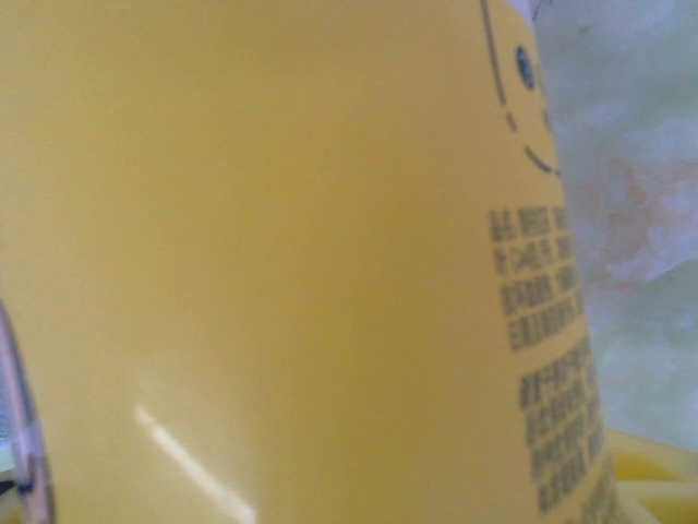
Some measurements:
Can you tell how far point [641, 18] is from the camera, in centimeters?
Somewhere near 18.2 cm.

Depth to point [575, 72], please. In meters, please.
Roughly 0.188 m from the viewpoint.

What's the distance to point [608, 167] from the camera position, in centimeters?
It's 18.0 cm away.

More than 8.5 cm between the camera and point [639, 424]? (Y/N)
Y

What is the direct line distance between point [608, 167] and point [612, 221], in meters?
Looks like 0.023 m.

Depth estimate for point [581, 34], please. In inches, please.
It's roughly 7.4 in from the lens.

